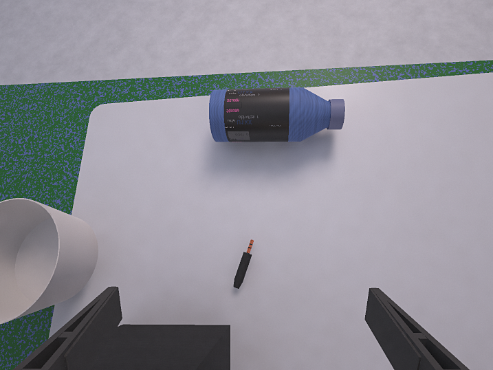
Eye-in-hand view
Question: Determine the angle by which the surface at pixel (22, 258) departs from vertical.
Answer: 90°

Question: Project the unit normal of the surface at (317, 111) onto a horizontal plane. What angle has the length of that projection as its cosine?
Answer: 54°

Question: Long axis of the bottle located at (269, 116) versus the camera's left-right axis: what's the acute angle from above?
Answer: 3°

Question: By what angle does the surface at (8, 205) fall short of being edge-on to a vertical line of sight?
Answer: 7°

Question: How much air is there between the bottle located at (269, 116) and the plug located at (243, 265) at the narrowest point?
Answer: 10.2 cm

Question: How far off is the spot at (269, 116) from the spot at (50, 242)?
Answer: 27.4 cm

